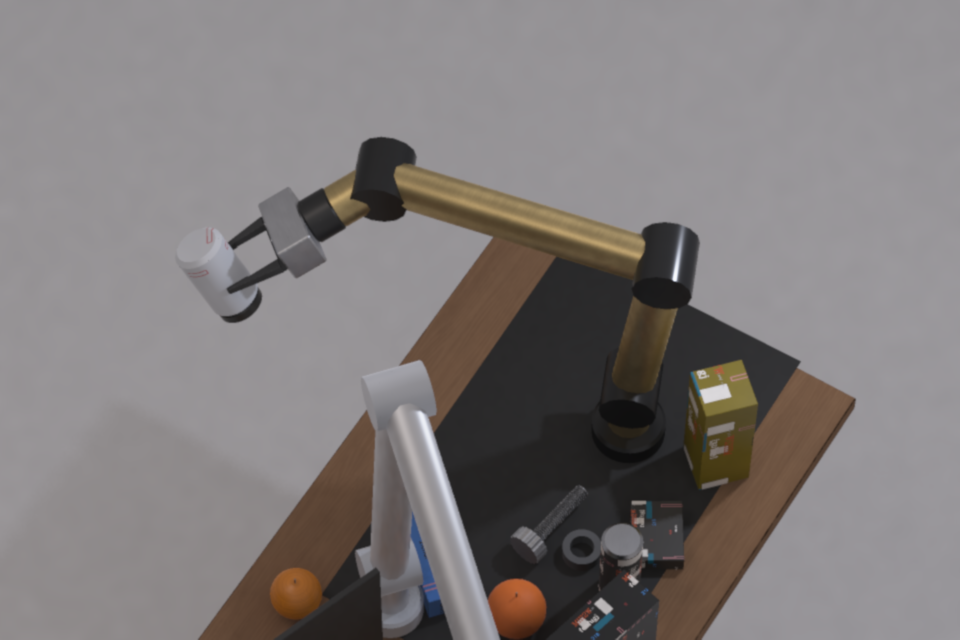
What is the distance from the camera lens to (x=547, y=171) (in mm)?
6541

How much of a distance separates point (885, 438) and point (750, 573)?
32.7 cm

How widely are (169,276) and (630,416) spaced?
1495 millimetres

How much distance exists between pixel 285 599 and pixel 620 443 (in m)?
0.494

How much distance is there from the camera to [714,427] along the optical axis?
5065mm

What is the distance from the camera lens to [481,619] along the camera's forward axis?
439.1 cm

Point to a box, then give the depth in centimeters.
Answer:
(659,533), 513.9 centimeters

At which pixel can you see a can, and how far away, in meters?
(620, 552), 5.003 meters

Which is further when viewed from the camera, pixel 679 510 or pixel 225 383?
pixel 225 383

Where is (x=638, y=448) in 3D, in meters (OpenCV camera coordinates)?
(0.207, 0.168, 5.195)

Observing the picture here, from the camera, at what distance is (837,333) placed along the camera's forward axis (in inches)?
251.25

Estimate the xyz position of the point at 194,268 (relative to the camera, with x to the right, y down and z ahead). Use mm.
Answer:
(-360, -65, 5000)

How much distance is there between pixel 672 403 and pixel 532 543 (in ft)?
0.996

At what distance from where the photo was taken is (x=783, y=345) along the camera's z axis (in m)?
6.370

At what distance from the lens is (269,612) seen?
5110mm

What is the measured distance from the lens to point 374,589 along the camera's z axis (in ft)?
15.343

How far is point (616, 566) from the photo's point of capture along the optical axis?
5020 mm

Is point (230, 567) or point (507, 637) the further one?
point (230, 567)

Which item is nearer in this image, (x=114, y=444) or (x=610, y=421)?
(x=610, y=421)
